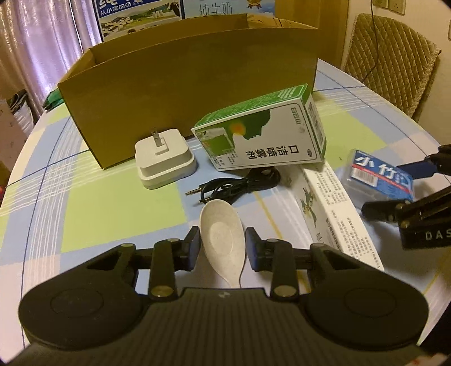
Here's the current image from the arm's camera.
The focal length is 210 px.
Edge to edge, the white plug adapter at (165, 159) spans 57mm.
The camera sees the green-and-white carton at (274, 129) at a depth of 154mm.
